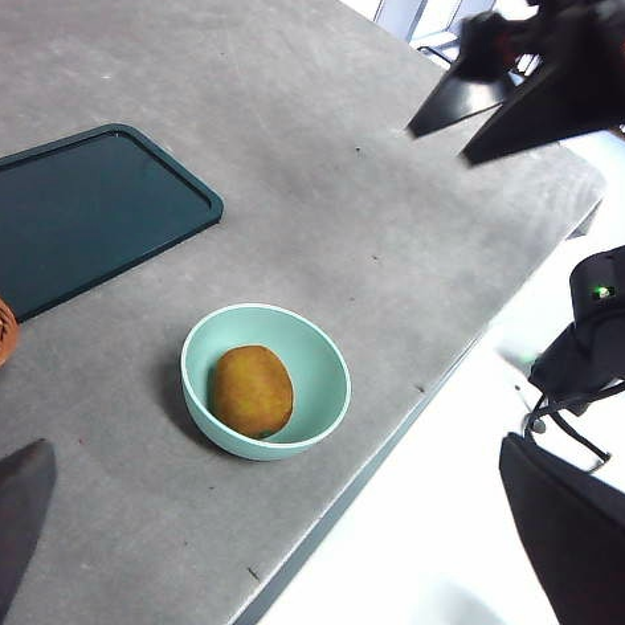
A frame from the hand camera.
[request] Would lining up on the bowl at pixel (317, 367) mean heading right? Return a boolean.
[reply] True
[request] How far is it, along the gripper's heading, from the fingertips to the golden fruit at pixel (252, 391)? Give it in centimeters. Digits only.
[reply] 25.9
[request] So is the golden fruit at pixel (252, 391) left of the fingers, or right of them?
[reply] left
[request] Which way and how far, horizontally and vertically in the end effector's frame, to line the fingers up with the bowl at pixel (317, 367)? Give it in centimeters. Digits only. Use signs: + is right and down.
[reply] (2.7, 12.9)
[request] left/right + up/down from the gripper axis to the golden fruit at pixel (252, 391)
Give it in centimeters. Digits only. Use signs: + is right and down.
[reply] (-2.0, 12.6)
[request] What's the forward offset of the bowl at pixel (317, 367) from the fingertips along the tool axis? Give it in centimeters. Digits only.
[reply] 30.3
